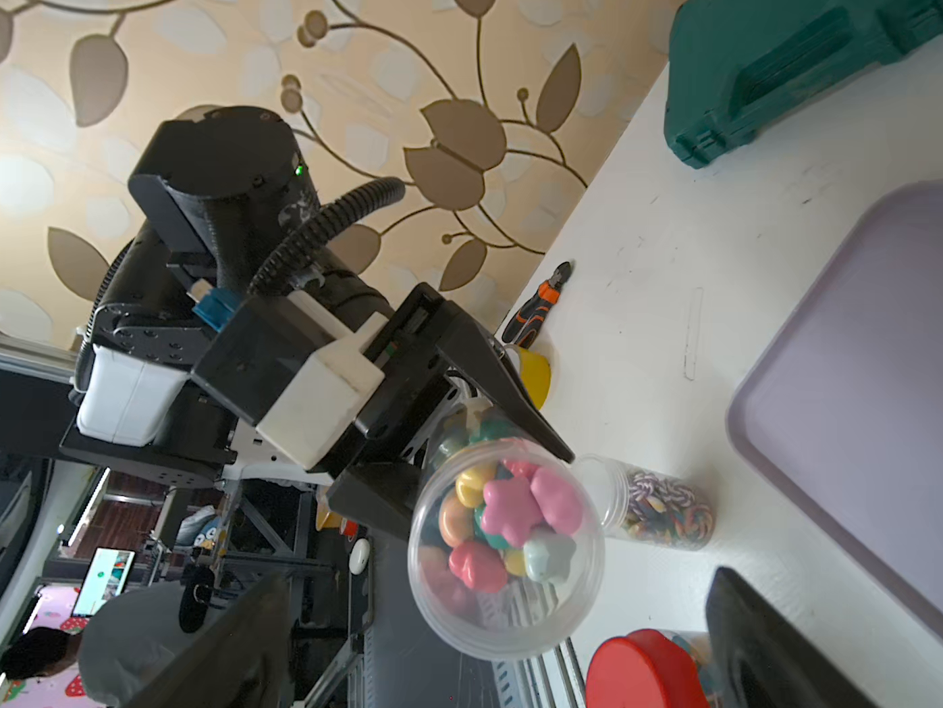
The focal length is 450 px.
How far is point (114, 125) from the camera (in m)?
0.582
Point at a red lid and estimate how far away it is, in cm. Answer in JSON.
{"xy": [648, 706], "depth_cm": 24.5}
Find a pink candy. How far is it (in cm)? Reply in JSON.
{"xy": [553, 492], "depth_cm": 15.1}
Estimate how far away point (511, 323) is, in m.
0.695
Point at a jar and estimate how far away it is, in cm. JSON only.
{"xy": [653, 509], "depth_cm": 34.1}
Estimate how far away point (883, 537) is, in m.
0.279
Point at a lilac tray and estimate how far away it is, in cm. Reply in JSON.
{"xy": [927, 410], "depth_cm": 27.8}
